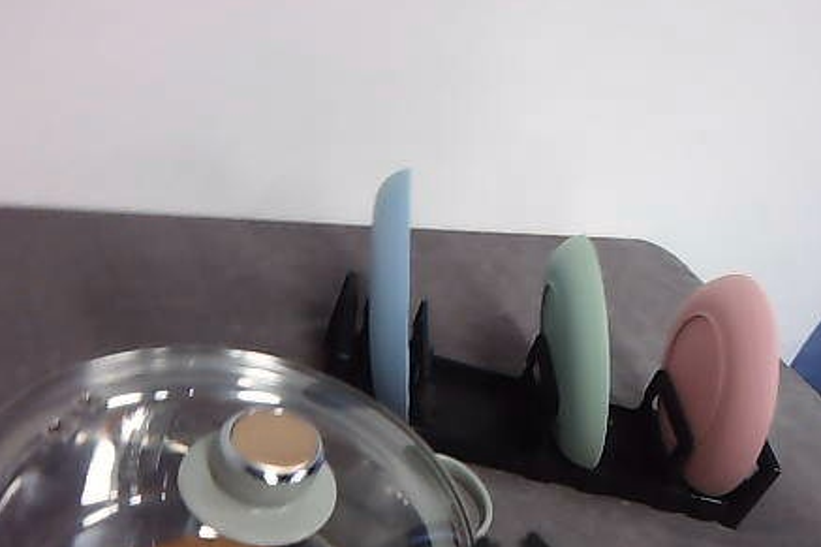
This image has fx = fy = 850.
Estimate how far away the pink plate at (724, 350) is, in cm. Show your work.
Physical span ≈ 18.7 cm
Edge pixels: (714, 280), (732, 490)
Span in the image = sqrt((732 - 714)^2 + (490 - 280)^2) = 211 px
Depth = focal length * physical span / span in the image = 850 * 18.7 / 211 = 75.3 cm
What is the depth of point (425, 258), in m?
0.98
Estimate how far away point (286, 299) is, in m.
0.81
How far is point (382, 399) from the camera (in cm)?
65.1
